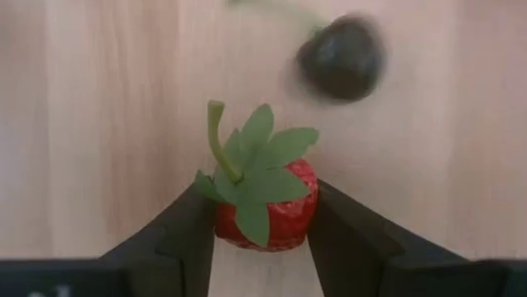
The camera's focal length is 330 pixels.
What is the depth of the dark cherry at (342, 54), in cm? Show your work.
Physical span ≈ 2.3 cm
Edges: (321, 31), (374, 88)
Span in pixels = √((374 - 321)² + (88 - 31)²) = 78 px
Depth = focal length · physical span / span in pixels = 330 · 2.3 / 78 = 9.7 cm
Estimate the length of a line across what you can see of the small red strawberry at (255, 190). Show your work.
Physical span ≈ 4.5 cm
Edges: (246, 248), (269, 107)
Span in pixels = √((269 - 246)² + (248 - 107)²) = 143 px
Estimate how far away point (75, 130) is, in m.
0.117
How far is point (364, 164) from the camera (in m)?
0.112
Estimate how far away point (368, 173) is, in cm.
11.2
